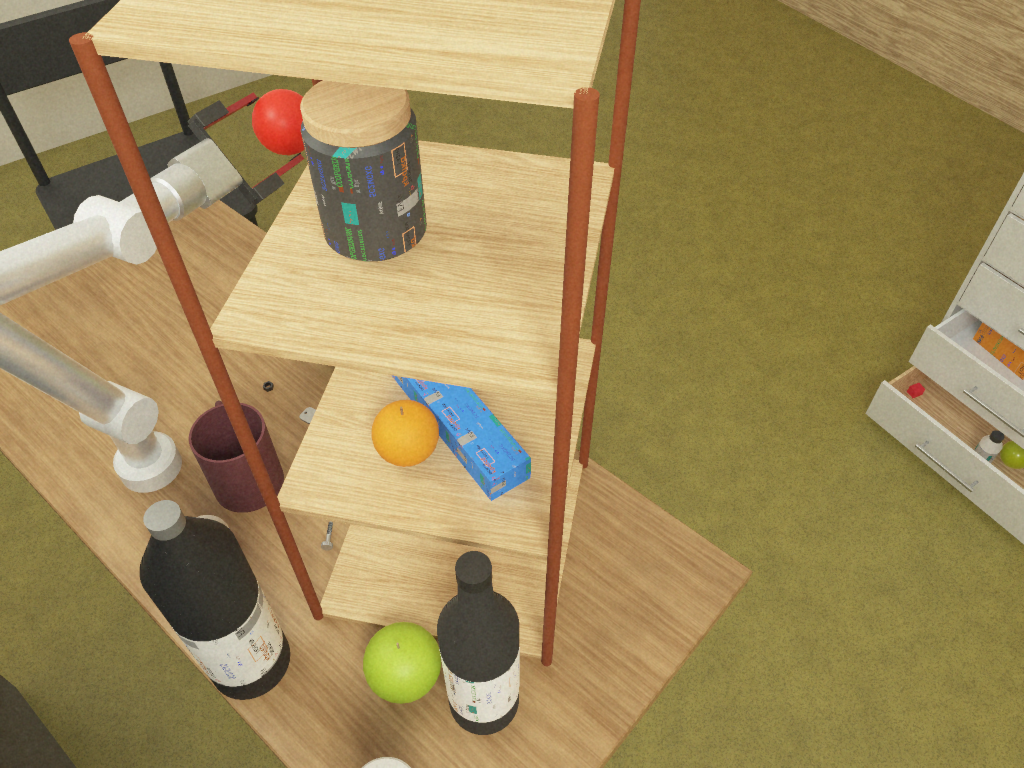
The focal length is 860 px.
**Question:** Between the mug at x=234, y=472 and the bottle at x=480, y=649, which is further from where the shot was taken?
**Answer:** the mug

**Question:** Would you say the jar at x=364, y=168 is behind the surface at x=308, y=458, depth-wise, from the camera's view?
**Answer:** no

**Question:** Tell me how far into the scene the surface at x=7, y=201 sits, measured from the camera. No need to be exact.
**Answer:** 2842 millimeters

